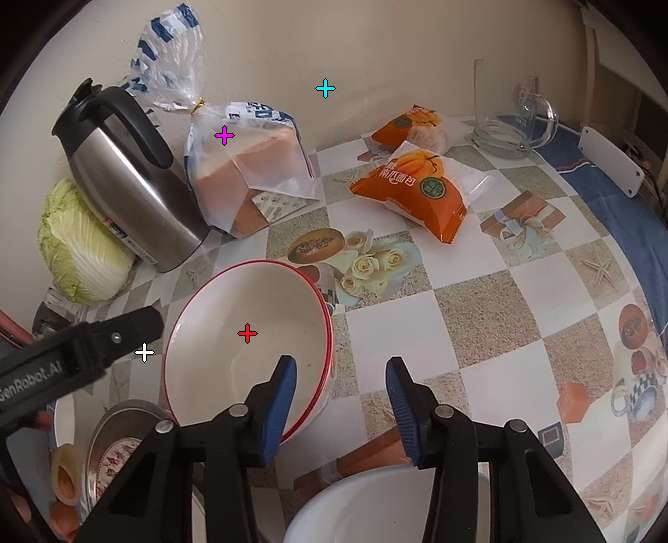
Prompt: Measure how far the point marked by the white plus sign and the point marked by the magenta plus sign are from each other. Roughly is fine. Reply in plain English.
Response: The distance of the point marked by the white plus sign from the point marked by the magenta plus sign is about 240 mm.

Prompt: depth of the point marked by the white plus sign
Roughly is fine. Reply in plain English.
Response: The point marked by the white plus sign lies at roughly 224 mm from the camera.

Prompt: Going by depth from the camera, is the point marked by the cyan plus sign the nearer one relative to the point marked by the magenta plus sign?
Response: Nope

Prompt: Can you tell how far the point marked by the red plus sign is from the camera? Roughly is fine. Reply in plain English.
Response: The range from the camera to the point marked by the red plus sign is 190 mm.

